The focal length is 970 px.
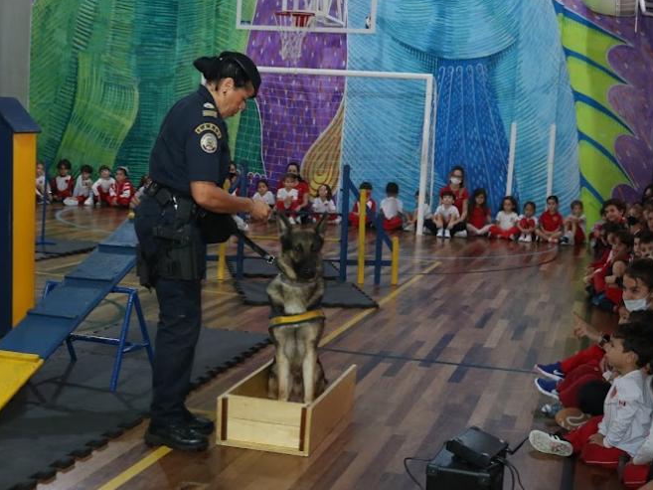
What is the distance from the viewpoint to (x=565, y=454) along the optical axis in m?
5.29

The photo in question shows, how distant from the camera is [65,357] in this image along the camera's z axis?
6.83 metres

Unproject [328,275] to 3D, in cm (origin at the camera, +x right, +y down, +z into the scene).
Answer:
(2, 35, 1117)

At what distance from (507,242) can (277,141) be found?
473cm

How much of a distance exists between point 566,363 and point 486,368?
2.31 feet

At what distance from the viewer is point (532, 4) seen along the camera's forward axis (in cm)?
1672

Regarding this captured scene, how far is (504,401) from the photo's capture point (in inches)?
251

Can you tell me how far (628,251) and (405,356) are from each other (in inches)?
130

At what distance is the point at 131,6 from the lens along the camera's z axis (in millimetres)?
18821

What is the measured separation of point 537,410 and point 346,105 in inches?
472

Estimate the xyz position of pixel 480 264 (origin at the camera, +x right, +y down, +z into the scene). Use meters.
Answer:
(2.11, 0.27, 13.20)

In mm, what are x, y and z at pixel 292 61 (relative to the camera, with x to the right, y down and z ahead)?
(-623, -3394, 17825)

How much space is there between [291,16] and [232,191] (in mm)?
6752

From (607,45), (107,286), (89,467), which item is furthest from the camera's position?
(607,45)

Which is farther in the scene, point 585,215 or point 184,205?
point 585,215

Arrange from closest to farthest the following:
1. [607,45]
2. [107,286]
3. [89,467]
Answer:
[89,467], [107,286], [607,45]

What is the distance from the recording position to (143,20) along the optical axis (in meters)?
18.8

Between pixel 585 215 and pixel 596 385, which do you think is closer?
pixel 596 385

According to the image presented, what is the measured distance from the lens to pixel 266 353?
737cm

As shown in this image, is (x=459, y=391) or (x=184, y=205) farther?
(x=459, y=391)

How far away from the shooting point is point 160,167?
16.7ft

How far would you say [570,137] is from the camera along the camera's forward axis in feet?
55.0

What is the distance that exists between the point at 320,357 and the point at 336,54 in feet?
36.7
